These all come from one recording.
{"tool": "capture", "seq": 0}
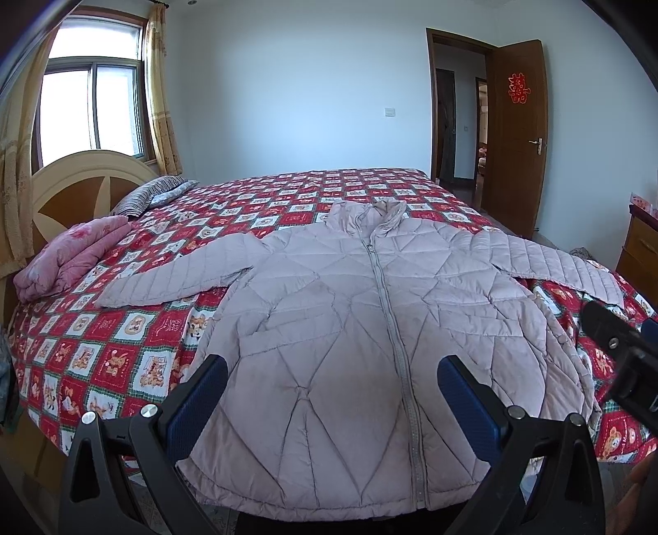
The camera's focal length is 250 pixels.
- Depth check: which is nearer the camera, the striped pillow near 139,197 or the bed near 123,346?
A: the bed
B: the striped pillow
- A: the bed
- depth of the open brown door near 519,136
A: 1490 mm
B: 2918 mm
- A: 1490 mm
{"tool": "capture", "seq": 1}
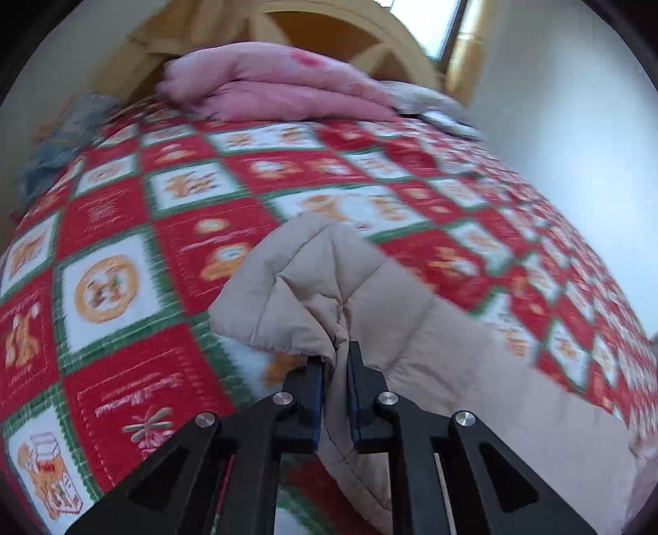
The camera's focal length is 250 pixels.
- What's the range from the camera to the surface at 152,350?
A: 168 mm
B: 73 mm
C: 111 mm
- C: 111 mm
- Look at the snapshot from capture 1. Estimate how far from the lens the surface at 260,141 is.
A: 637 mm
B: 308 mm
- B: 308 mm
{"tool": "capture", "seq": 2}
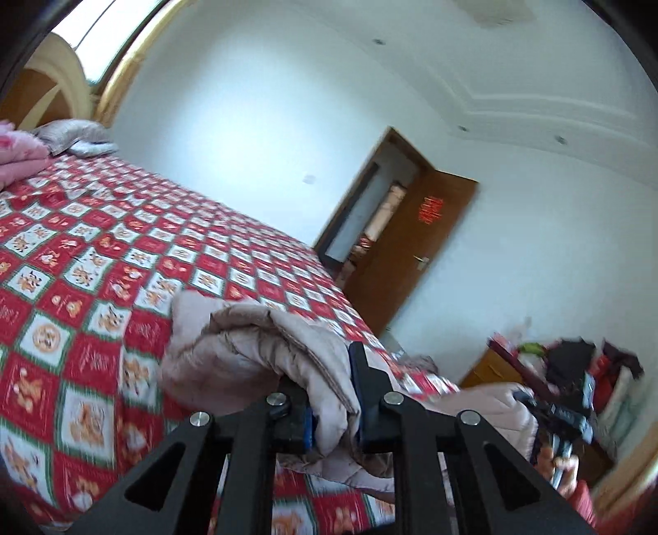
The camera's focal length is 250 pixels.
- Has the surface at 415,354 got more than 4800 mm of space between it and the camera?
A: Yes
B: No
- B: No
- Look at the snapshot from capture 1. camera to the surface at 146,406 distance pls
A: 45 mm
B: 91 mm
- B: 91 mm
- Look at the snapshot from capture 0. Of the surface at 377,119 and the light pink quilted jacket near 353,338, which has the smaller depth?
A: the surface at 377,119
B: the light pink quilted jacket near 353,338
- B: the light pink quilted jacket near 353,338
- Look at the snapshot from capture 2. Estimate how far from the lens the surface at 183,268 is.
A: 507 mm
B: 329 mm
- A: 507 mm
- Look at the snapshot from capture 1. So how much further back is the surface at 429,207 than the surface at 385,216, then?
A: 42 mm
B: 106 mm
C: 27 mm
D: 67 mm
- A: 42 mm
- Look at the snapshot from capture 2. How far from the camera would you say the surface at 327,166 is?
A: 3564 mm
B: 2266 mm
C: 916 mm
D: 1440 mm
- B: 2266 mm
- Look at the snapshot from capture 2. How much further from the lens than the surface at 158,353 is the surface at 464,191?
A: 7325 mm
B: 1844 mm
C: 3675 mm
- B: 1844 mm
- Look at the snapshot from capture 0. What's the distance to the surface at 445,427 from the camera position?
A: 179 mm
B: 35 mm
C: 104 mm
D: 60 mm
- A: 179 mm
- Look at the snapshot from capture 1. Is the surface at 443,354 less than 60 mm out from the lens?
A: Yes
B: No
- B: No
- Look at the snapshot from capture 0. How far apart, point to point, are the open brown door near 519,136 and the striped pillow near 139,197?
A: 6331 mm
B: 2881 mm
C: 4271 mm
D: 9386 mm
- B: 2881 mm
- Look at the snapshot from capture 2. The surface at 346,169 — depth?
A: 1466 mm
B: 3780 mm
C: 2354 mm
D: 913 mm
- C: 2354 mm
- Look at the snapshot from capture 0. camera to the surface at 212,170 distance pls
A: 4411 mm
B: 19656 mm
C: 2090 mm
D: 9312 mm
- C: 2090 mm
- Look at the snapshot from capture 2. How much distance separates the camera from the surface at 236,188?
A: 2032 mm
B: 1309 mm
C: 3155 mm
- A: 2032 mm
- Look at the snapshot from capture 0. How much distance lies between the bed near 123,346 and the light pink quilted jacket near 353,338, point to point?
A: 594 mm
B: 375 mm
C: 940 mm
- B: 375 mm
